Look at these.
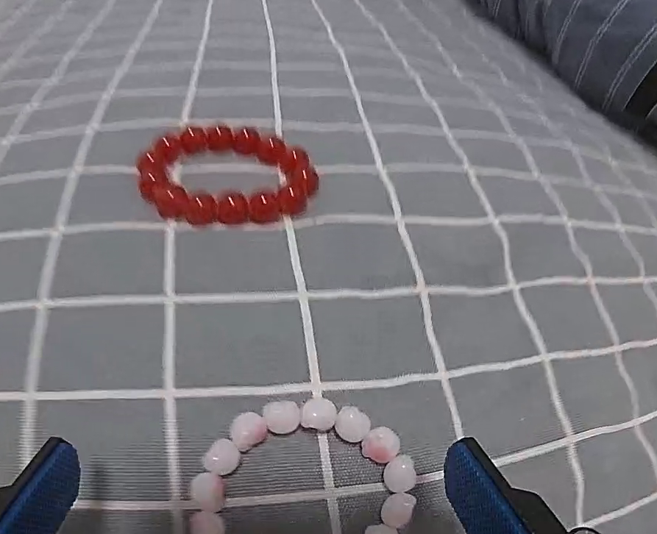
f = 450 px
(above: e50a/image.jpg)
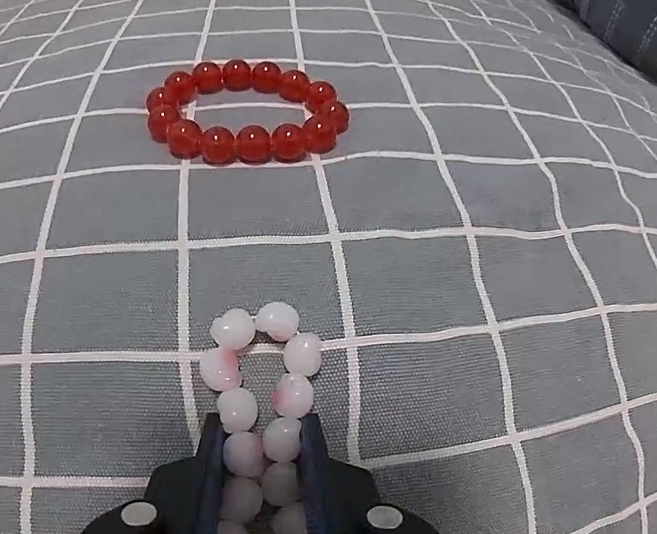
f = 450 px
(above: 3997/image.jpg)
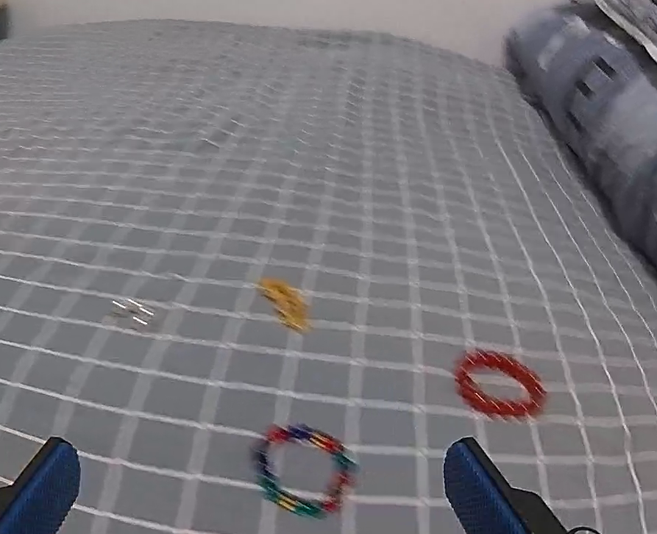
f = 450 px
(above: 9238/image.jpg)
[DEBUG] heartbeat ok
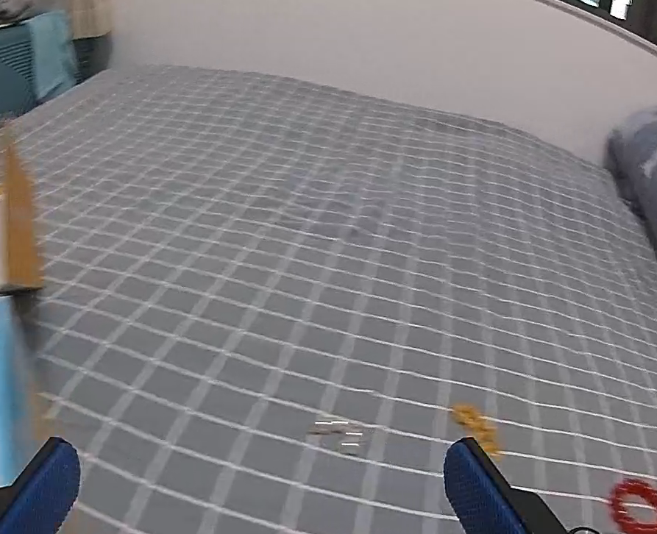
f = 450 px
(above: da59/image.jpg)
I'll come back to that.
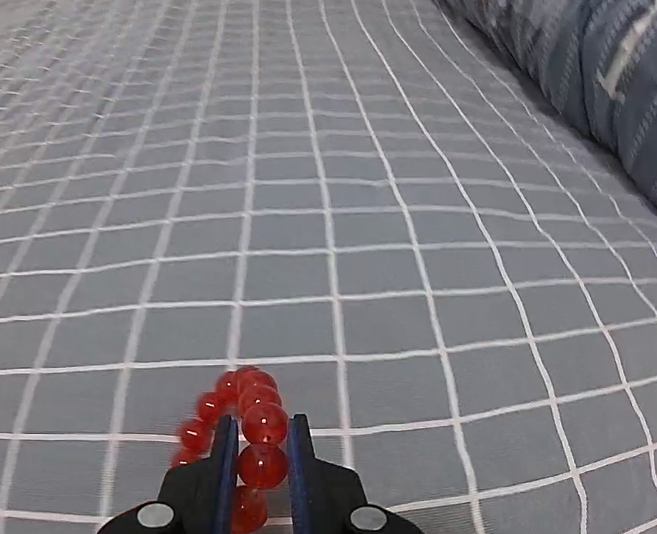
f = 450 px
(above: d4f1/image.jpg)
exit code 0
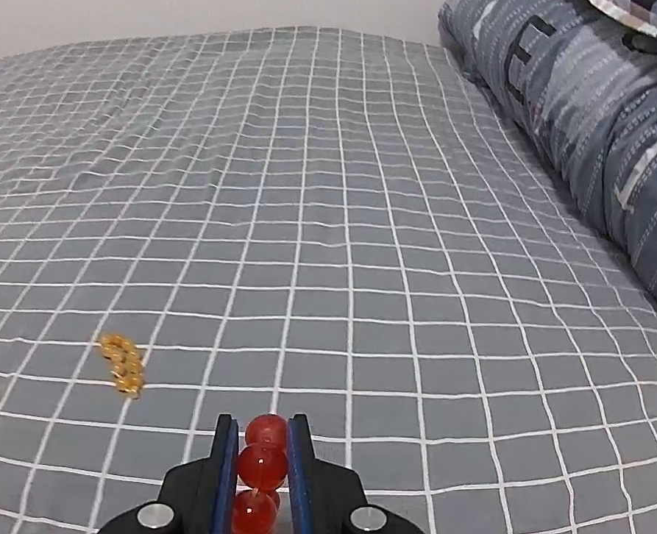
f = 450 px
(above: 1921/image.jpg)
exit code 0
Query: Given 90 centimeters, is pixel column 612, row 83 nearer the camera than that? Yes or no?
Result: yes
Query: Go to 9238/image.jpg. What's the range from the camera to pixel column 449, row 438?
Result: about 30.1 centimeters
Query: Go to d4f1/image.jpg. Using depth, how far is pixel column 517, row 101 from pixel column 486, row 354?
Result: about 37.2 centimeters
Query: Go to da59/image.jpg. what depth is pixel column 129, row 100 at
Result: about 95.0 centimeters
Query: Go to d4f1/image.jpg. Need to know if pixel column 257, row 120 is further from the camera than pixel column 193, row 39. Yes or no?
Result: no
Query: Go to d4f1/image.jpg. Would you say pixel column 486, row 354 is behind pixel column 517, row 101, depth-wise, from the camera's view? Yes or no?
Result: no
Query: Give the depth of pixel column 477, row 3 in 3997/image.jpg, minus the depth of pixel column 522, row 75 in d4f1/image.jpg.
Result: -20.7 centimeters
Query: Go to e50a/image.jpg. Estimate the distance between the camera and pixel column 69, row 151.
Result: about 19.5 centimeters
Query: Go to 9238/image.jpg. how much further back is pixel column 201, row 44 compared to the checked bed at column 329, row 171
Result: about 32.8 centimeters
